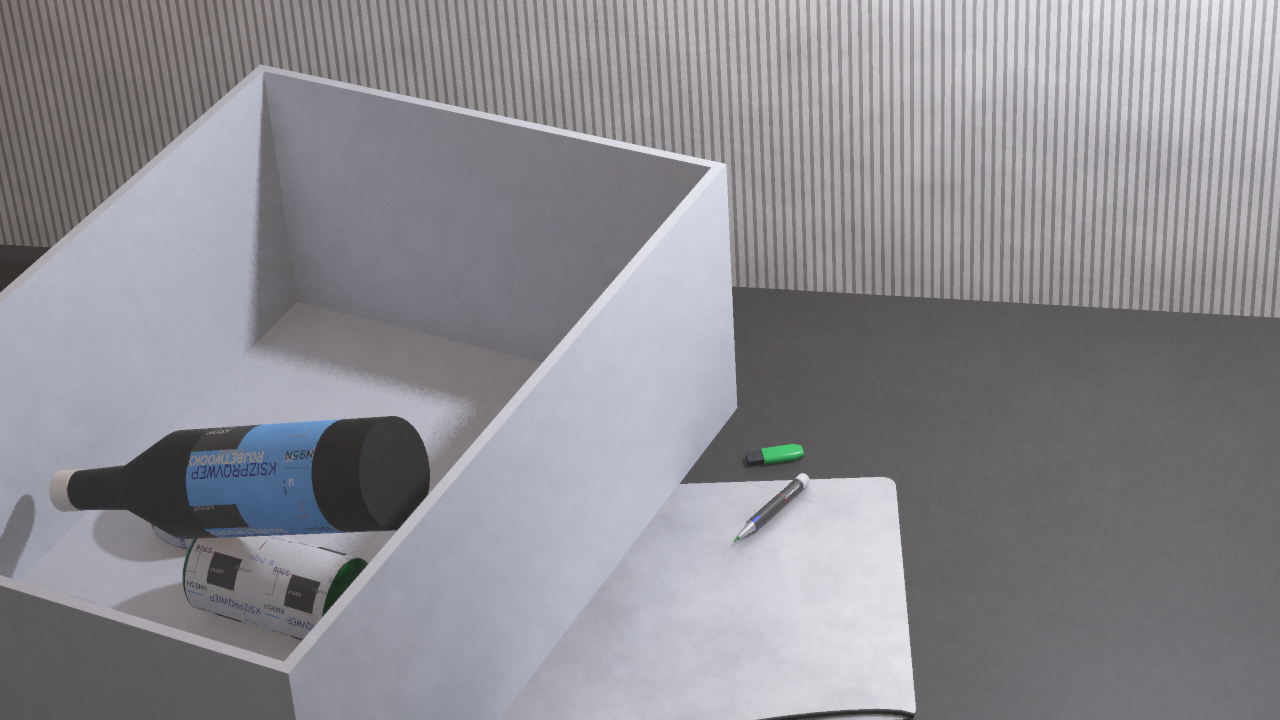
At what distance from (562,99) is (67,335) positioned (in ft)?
1.646

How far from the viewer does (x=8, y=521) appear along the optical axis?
2.143m

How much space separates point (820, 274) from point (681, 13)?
26.7 centimetres

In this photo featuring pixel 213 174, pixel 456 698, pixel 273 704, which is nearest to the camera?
pixel 273 704

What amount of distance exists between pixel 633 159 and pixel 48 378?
0.452 metres

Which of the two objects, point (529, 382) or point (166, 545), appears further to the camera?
point (166, 545)

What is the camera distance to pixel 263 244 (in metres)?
2.377

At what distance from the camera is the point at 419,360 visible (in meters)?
2.369

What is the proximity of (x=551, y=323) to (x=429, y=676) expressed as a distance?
0.478 meters

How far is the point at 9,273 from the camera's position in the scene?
8.233ft

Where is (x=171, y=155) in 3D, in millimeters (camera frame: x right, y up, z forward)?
(-348, 152, 2229)

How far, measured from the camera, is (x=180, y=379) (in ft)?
7.578

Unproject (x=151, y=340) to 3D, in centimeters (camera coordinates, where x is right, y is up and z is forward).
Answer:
(-36.8, 1.5, 226.1)

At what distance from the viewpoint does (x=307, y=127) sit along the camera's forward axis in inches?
91.78

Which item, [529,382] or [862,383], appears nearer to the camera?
[529,382]

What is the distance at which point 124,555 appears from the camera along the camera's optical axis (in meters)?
2.189

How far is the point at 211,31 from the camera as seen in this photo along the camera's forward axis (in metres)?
2.485
